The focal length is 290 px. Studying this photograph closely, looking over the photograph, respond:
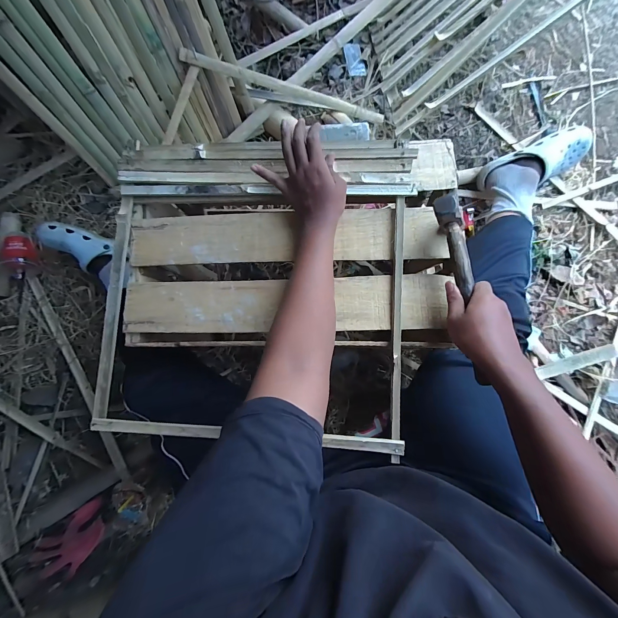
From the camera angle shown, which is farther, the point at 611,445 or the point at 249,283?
the point at 611,445

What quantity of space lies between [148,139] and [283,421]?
0.855 m

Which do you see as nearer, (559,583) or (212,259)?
(559,583)

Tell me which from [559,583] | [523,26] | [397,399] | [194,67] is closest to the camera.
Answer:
[559,583]

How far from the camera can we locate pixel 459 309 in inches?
16.10

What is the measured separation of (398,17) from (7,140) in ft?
4.148

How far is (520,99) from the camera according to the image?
85.7 centimetres

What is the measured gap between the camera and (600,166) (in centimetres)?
83.3

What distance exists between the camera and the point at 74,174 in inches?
33.32

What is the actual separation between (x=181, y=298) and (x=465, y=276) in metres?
0.467

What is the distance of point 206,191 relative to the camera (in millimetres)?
518

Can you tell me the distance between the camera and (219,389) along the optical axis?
2.233ft

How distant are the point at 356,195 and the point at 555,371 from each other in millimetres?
697

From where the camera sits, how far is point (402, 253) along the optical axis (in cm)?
47.7

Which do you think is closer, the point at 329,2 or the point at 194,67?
the point at 194,67

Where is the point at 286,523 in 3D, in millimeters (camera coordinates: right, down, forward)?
(-17, 167, 226)

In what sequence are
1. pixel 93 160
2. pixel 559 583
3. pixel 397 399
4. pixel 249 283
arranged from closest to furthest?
pixel 559 583
pixel 397 399
pixel 249 283
pixel 93 160

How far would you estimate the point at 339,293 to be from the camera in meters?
0.489

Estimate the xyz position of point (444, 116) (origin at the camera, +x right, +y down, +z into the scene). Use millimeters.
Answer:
(404, -576, 863)

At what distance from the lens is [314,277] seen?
1.375ft

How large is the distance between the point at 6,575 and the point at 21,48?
1.192m

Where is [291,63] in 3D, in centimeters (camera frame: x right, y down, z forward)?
(-5.4, -75.1, 88.4)

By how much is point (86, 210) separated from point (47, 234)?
137 mm
